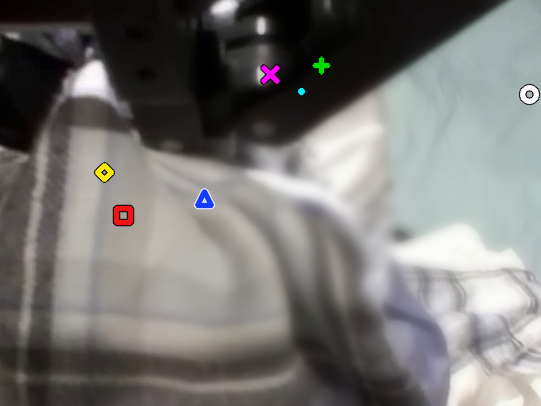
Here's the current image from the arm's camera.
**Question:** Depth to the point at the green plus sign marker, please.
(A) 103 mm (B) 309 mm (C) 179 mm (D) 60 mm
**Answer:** A

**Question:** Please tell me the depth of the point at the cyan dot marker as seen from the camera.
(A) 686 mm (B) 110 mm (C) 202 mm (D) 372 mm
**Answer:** B

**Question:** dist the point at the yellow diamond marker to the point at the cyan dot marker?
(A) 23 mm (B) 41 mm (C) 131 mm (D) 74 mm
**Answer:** B

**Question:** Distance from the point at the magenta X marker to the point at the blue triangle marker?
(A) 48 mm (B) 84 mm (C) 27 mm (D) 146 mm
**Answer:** C

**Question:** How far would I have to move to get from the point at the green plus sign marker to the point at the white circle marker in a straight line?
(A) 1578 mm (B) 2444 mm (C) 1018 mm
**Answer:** C

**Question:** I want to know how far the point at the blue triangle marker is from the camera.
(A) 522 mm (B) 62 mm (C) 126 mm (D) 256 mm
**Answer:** C

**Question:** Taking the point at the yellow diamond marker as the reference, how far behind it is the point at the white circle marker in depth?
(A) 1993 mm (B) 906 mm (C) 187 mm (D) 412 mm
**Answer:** B

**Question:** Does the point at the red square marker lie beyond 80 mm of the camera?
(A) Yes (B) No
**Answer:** A

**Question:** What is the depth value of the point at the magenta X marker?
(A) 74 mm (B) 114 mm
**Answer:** B

